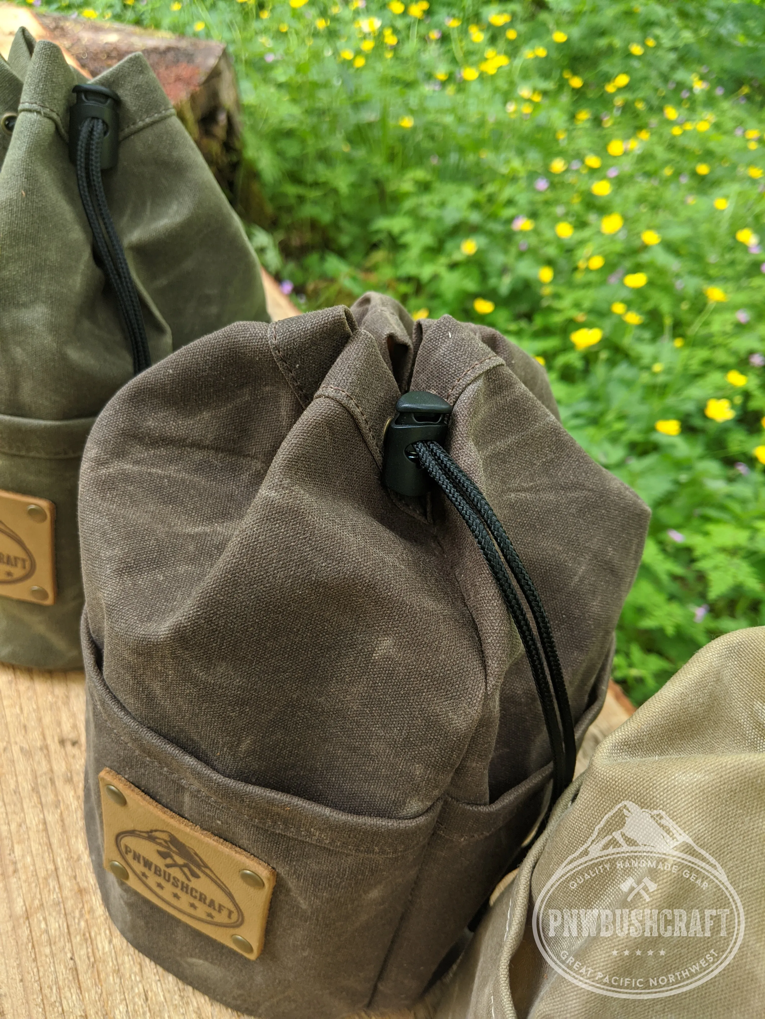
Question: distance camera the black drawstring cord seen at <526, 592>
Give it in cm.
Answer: 26.3 cm

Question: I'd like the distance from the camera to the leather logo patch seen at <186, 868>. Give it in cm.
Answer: 28.5 cm

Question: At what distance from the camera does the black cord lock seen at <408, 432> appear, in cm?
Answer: 27.1 cm

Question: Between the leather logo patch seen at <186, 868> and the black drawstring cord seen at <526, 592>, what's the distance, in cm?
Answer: 12.5 cm

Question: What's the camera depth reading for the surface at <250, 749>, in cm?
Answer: 26.6 cm

